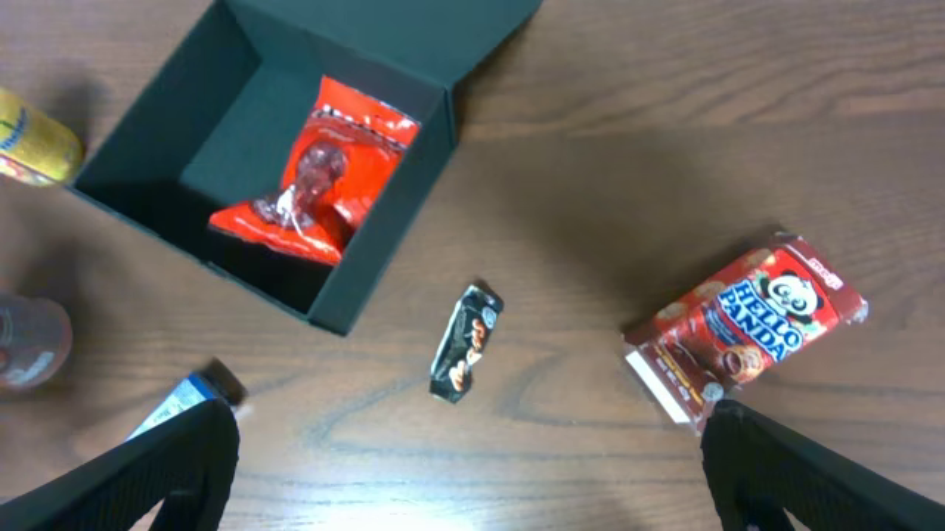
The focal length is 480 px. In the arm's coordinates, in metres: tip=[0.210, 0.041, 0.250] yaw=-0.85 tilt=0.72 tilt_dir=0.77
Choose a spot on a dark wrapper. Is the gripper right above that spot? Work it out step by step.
Dark wrapper: pixel (480, 307)
Going straight down, the gripper lands at: (483, 417)
Offset right in the picture ≈ -0.001 m
Offset up in the picture ≈ 0.076 m
Picture right, in the arm's axes = (cos(yaw), sin(yaw)) = (cos(-0.85), sin(-0.85)) = (0.660, -0.751)
Picture up, in the arm's axes = (-sin(yaw), cos(yaw)) = (0.751, 0.660)
Move = offset right × picture right + offset up × picture up = -0.001 × (0.660, -0.751) + 0.076 × (0.751, 0.660) = (0.056, 0.051) m
Target = tip + move = (0.210, 0.041) + (0.056, 0.051) = (0.266, 0.092) m
Distance to move = √(0.056² + 0.051²) = 0.076 m
Lined up (within 0.02 m)? 0.076 ≥ 0.02, so no
